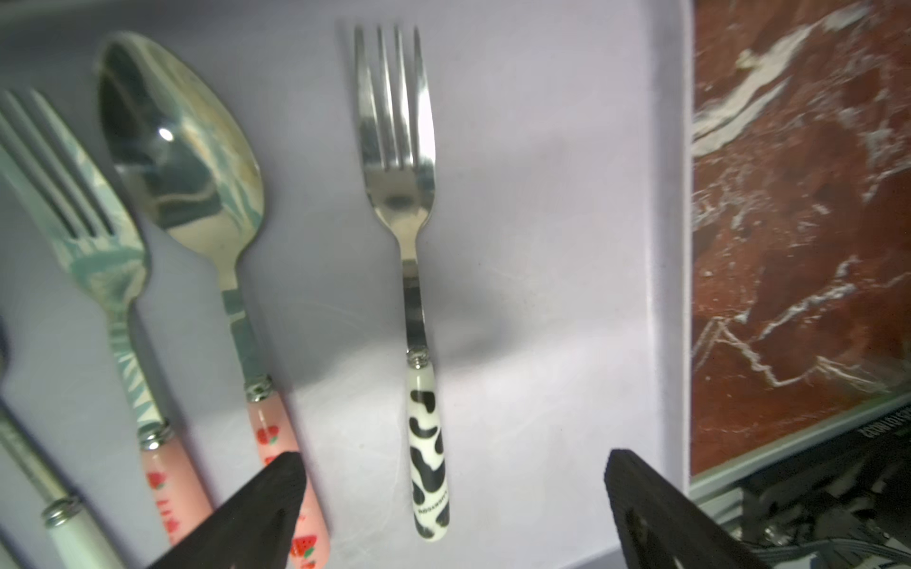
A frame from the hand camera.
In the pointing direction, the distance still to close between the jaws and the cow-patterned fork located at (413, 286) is 42 millimetres.
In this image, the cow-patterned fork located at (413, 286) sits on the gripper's left.
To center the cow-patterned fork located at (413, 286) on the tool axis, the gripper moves 15 millimetres left and 34 millimetres up.
